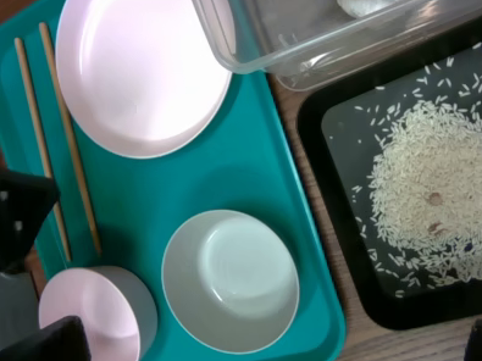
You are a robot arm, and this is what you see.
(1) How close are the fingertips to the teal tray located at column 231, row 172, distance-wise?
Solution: 268 millimetres
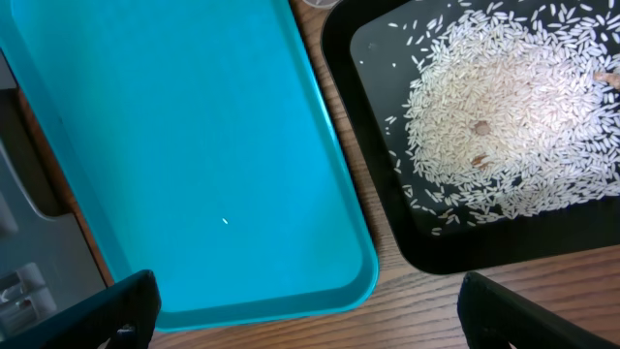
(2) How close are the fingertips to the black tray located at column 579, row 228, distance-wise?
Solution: 199 millimetres
